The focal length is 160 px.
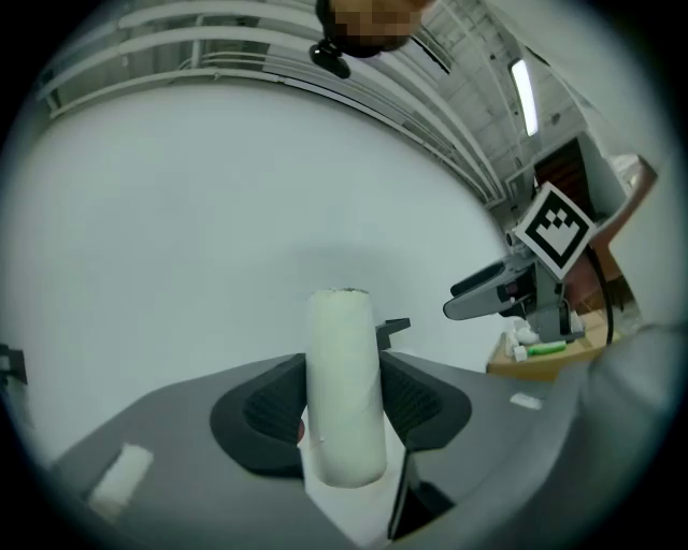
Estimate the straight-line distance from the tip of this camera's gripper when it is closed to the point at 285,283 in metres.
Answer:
0.283

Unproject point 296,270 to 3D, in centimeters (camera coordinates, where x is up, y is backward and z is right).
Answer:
(1.1, -37.3, -11.8)

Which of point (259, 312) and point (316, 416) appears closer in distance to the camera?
point (316, 416)

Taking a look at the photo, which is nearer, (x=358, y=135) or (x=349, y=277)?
(x=349, y=277)

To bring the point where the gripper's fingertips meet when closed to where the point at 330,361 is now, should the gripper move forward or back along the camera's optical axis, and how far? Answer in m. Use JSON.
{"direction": "back", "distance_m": 0.026}

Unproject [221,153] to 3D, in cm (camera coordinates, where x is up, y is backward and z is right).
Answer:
(38.9, -36.7, -39.5)

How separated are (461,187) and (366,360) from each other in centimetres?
253.5

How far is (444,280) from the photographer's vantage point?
2.288 feet

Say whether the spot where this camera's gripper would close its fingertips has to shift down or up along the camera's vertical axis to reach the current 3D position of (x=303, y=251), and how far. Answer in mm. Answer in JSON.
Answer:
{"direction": "up", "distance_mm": 111}

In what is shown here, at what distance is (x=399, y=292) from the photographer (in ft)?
1.689

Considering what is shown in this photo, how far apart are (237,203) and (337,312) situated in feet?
1.406

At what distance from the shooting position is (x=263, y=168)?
42.3 cm

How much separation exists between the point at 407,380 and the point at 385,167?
98.9 cm

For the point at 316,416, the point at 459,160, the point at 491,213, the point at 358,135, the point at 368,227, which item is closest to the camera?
the point at 316,416

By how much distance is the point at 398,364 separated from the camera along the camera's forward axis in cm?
7.9

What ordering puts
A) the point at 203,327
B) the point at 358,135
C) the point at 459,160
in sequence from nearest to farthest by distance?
the point at 203,327 < the point at 358,135 < the point at 459,160

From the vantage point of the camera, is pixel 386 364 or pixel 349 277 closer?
pixel 386 364

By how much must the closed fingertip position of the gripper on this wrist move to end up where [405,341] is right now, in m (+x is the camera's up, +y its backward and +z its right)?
(-0.153, -0.356, 0.177)

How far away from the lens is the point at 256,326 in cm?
29.3

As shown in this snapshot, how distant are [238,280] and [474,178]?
3.170 metres

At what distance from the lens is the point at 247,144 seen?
42.3 centimetres

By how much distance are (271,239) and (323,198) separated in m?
0.230

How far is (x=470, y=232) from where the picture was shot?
1.204 metres

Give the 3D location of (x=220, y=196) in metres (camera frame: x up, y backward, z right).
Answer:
(0.204, -0.334, -0.324)

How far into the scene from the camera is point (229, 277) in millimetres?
295

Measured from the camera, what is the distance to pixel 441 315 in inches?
23.68

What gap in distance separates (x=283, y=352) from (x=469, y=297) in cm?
33.0
